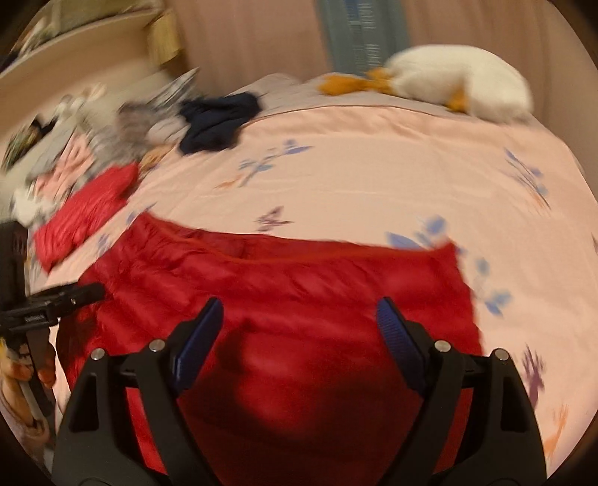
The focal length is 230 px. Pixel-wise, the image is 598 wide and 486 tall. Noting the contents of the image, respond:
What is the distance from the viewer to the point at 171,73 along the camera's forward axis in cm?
121.4

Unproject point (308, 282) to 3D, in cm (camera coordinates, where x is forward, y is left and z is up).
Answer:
(15.4, -0.6, -3.0)

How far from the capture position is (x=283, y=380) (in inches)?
4.12

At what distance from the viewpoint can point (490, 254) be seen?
0.204m

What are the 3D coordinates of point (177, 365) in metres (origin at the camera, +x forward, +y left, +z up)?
(0.062, 0.042, -0.044)

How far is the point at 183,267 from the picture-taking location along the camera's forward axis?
0.187m

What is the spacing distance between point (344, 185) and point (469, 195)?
0.211 metres

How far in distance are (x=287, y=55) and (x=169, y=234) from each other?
133.0cm

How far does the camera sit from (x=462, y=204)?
0.900 feet

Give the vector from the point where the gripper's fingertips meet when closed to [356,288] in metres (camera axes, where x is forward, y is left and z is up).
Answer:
(0.016, -0.036, 0.004)

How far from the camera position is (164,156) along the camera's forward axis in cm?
74.7

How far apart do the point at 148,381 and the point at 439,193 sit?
1.251 feet

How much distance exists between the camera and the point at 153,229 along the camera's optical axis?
0.801 feet

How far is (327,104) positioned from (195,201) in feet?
1.398

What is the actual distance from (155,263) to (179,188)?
373mm

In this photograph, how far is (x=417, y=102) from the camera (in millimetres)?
503

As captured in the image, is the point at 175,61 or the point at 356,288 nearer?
the point at 356,288

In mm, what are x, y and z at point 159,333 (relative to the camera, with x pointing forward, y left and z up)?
(136, 104, -71)

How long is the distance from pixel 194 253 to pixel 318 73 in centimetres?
130.6

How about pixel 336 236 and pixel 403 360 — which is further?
pixel 336 236

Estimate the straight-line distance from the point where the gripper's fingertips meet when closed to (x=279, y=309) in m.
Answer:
0.022

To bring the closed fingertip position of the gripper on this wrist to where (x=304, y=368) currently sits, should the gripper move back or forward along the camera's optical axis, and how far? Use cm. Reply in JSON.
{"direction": "back", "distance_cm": 2.1}

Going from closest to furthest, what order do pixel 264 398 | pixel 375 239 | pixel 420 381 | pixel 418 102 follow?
pixel 420 381, pixel 264 398, pixel 375 239, pixel 418 102

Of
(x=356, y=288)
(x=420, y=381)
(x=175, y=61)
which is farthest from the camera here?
(x=175, y=61)

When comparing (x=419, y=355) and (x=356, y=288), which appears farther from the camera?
(x=356, y=288)

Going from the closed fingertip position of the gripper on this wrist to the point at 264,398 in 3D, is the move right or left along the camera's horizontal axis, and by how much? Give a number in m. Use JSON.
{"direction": "left", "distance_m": 0.019}

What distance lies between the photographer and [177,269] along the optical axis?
0.190m
